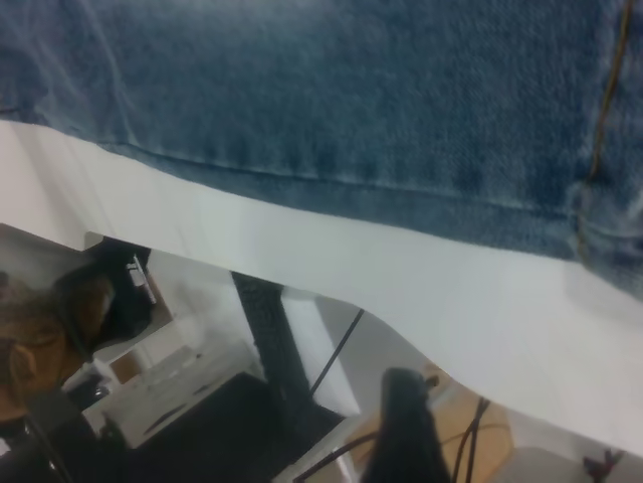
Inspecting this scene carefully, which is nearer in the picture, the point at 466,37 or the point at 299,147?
the point at 466,37

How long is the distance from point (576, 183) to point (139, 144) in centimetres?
24.5

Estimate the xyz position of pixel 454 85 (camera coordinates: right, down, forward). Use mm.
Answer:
(36, -42, 157)

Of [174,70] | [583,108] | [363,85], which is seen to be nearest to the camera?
[583,108]

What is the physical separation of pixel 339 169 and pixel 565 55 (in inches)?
3.49

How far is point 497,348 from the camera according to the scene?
19.2cm

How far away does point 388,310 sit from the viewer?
0.23 meters

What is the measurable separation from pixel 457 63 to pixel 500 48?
1.3cm

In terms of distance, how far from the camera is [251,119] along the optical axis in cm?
23.6

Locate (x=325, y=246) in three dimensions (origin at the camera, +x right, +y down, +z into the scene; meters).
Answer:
(0.004, -0.001, 0.243)

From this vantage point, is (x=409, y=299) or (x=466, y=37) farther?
(x=409, y=299)

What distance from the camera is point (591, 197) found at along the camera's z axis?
0.458 ft

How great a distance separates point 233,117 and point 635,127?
6.19 inches

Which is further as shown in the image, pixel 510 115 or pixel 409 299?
pixel 409 299

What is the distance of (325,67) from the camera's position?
0.631 feet

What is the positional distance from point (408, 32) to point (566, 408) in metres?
0.12

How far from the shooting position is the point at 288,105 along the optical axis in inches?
8.44

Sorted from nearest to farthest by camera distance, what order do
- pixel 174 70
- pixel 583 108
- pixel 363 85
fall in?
pixel 583 108
pixel 363 85
pixel 174 70

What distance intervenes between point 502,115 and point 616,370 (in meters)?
0.07

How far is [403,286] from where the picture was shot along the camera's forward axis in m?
0.22

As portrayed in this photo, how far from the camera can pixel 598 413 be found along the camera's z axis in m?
0.17

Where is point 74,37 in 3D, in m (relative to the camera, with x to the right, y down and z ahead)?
(-0.126, -0.109, 0.322)

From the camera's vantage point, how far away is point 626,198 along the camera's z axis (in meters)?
0.13
